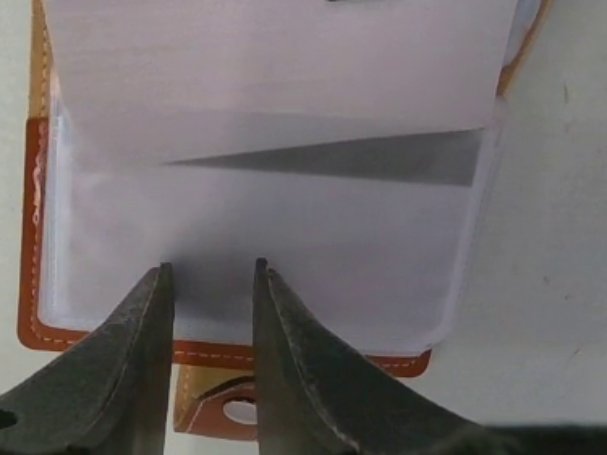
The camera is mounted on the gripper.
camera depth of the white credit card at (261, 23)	12.7 cm.
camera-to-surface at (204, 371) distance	16.7 cm.
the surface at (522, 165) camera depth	17.4 cm.
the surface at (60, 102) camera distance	13.2 cm.
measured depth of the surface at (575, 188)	18.0 cm.
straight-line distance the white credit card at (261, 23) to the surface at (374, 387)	7.1 cm.
